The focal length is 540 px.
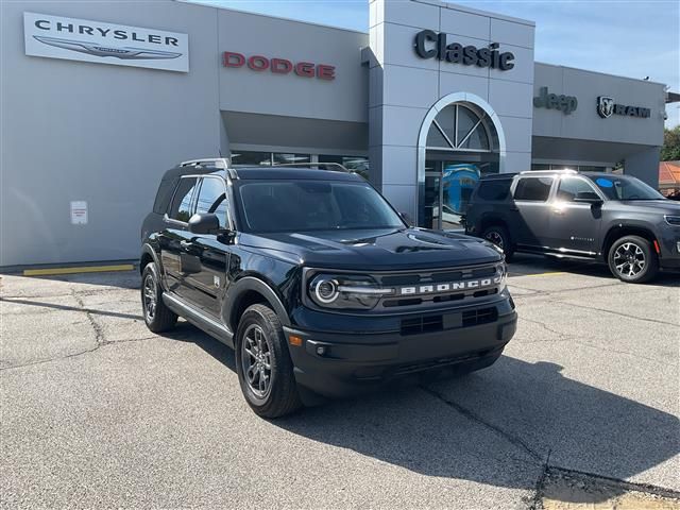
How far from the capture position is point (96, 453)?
3.48m

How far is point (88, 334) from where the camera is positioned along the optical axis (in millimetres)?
6473

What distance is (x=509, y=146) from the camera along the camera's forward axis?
17.6 m

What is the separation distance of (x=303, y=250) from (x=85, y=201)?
35.4ft

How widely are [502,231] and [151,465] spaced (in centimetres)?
1013

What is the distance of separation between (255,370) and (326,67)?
1287 cm

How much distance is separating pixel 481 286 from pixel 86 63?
1199 centimetres

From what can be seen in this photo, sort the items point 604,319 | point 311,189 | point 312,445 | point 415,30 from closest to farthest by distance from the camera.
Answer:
1. point 312,445
2. point 311,189
3. point 604,319
4. point 415,30

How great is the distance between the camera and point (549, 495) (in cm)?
302

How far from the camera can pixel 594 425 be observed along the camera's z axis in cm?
389

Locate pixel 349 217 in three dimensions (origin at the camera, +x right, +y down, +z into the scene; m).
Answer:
(0.08, -0.35, 5.05)

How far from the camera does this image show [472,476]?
321cm

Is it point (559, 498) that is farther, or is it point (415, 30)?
point (415, 30)

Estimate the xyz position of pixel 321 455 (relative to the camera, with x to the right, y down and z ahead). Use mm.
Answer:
(-120, 1290, 3463)

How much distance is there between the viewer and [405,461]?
11.1 ft

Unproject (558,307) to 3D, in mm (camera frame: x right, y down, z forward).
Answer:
(3142, 757, 7734)

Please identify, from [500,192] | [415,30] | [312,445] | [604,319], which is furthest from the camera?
[415,30]

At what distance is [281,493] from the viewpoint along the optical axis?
3.02 metres

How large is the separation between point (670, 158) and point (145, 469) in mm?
77778

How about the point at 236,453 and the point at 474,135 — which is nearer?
the point at 236,453

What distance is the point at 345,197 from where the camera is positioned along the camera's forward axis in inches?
207

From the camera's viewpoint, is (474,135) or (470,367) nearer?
(470,367)

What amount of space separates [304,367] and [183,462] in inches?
37.4
